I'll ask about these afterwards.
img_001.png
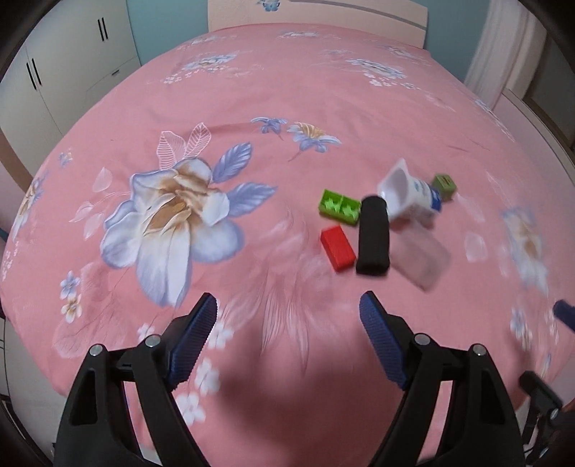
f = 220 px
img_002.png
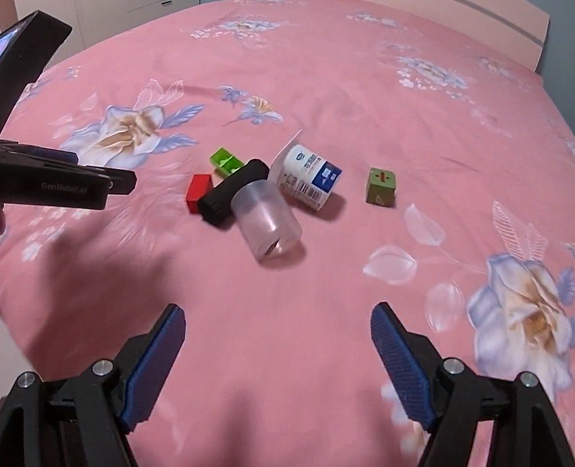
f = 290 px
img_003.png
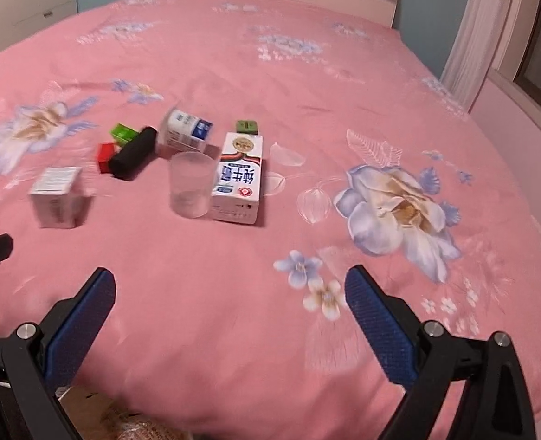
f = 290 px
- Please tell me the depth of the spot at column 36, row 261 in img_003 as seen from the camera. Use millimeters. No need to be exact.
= 199
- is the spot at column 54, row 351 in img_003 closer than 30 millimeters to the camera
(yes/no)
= No.
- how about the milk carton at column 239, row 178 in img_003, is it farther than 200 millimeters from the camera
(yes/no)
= Yes.
